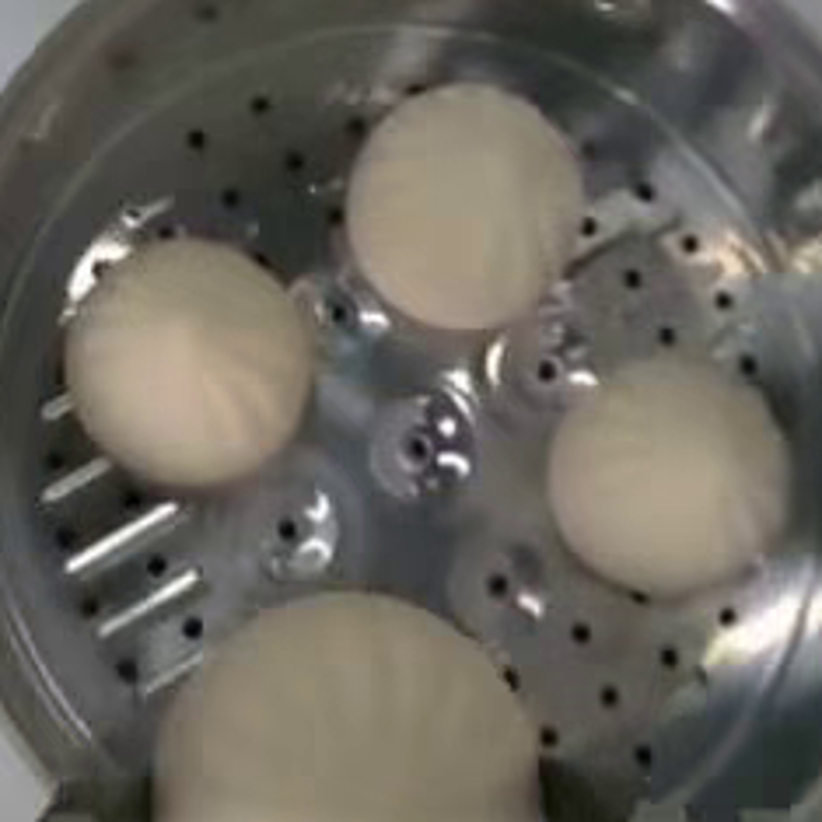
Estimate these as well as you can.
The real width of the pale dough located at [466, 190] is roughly 7.3 cm.
